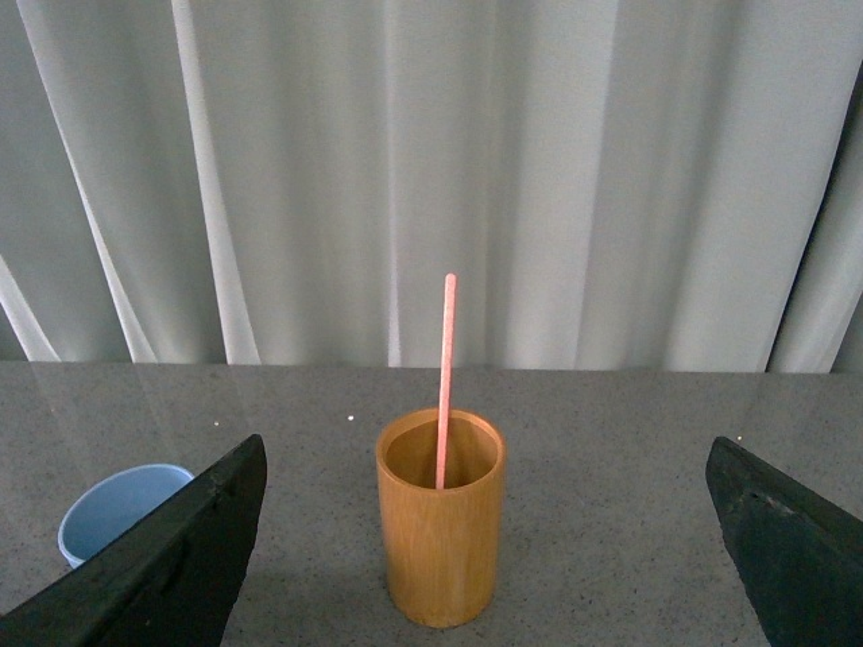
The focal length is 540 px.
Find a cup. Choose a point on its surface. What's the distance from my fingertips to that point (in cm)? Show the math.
Where the fingertips would meet: at (474, 450), depth ~ 10.0 cm
Cup: at (441, 533), depth ~ 31.7 cm
Forward = object depth - fingertip depth = 31.7 - 10.0 = 21.7 cm
Right of the fingertips ~ -0.3 cm
Down from the fingertips ~ 9.8 cm
Total distance = sqrt(forward**2 + right**2 + down**2) = sqrt(21.7**2 + (-0.3)**2 + 9.8**2) = 23.8 cm
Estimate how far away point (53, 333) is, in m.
0.676
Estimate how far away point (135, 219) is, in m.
0.569
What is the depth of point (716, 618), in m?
0.373
